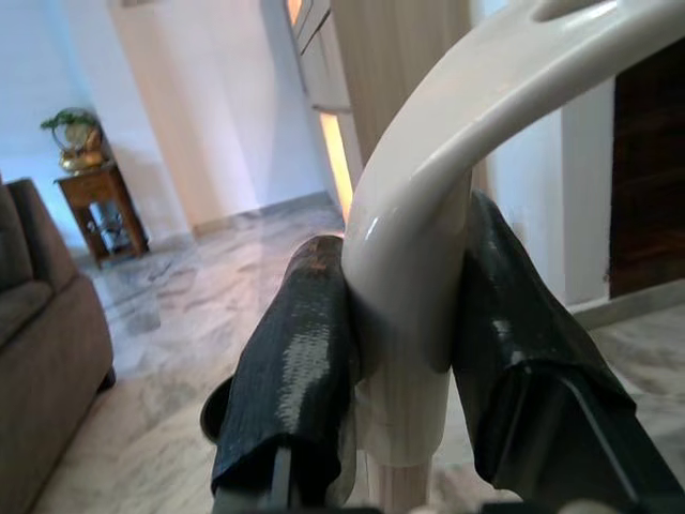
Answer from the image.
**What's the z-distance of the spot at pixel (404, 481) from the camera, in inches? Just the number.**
4.6

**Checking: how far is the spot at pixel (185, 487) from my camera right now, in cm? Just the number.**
106.4

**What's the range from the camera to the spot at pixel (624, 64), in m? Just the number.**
0.072

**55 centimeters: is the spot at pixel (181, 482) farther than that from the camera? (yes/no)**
Yes

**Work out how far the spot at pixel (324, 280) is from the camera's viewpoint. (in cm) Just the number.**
7.3

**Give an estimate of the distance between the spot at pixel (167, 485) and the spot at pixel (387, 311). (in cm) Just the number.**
124.8

